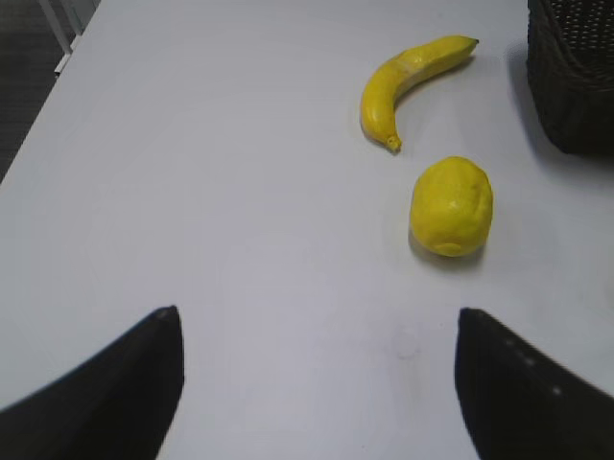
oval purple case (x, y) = Not in view
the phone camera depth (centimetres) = Not in this picture
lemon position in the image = (451, 207)
